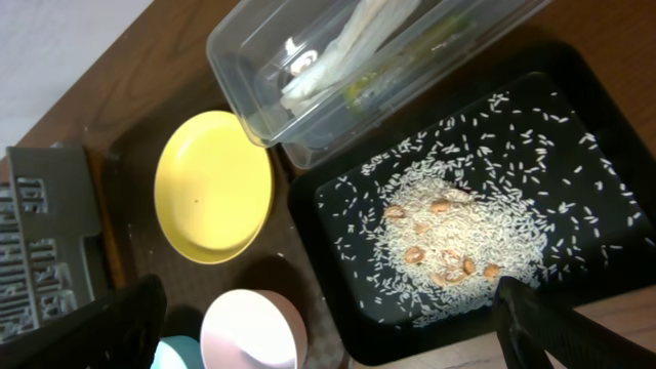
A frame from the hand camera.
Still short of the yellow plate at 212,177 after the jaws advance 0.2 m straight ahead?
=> yep
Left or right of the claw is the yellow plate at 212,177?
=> left
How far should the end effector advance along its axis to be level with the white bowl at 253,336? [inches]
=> 7.8
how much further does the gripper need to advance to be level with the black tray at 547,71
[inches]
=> 8.6
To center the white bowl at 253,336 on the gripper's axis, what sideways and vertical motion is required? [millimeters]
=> 83 to the left and 246 down
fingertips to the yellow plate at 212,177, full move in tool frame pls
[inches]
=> 5.7 to the left, 3.9 down and 12.4 forward
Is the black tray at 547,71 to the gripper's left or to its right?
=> right
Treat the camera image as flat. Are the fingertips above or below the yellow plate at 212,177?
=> below
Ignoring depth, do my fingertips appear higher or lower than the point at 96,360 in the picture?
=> higher
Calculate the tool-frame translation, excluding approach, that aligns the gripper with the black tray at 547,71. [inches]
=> 7.2 to the right and 1.7 up
